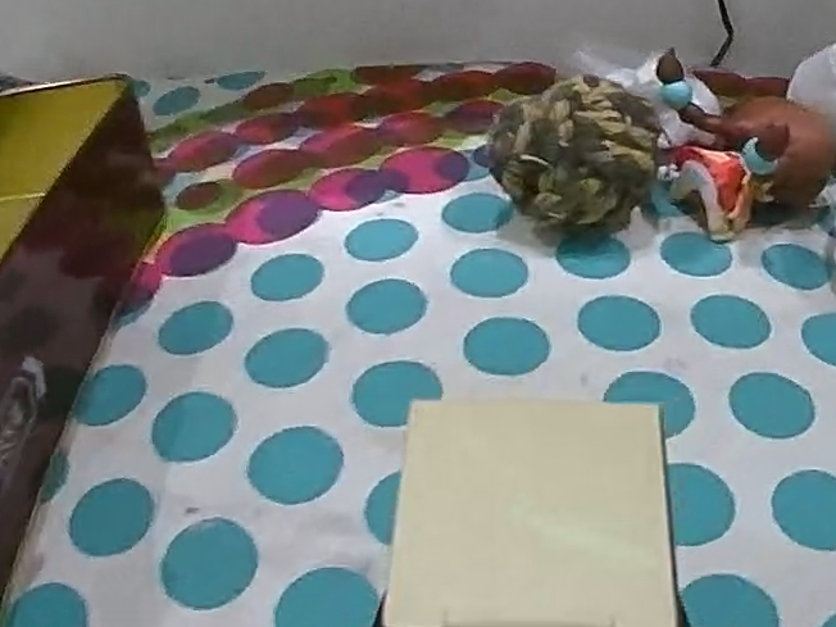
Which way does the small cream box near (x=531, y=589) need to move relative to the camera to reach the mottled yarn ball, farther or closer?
Farther.
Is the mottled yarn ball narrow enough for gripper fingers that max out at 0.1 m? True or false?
True.
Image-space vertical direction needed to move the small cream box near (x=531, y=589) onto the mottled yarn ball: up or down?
Up.
